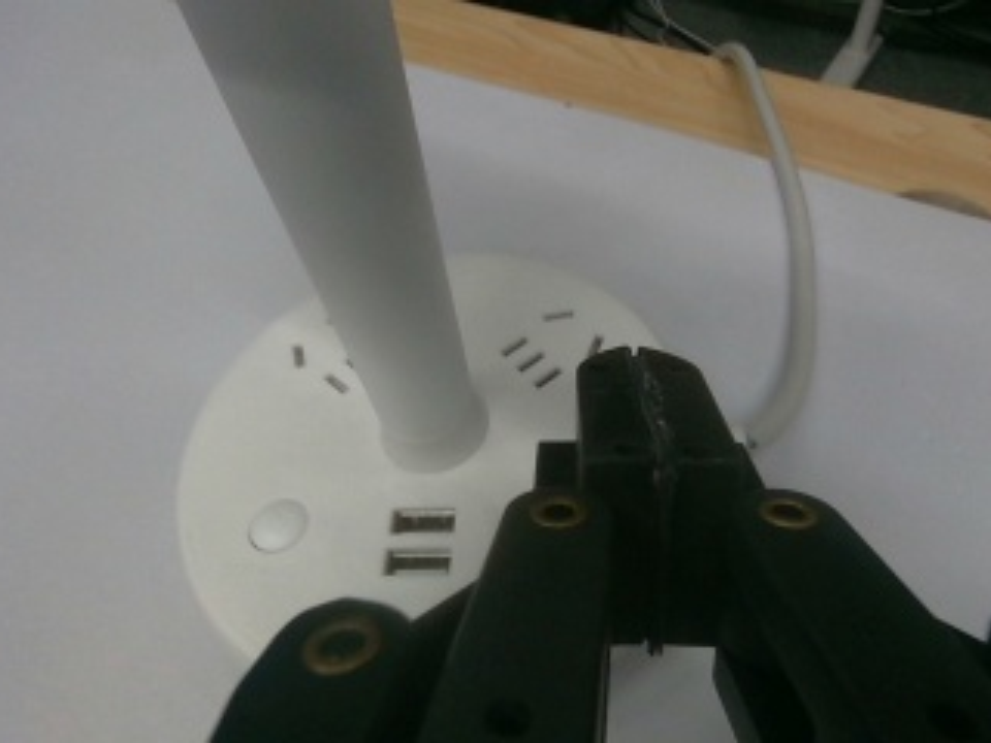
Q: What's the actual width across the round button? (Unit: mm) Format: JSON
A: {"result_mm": 11}
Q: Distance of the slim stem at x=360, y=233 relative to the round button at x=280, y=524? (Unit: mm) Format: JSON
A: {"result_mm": 74}
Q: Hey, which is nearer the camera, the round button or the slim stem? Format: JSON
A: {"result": "slim stem"}
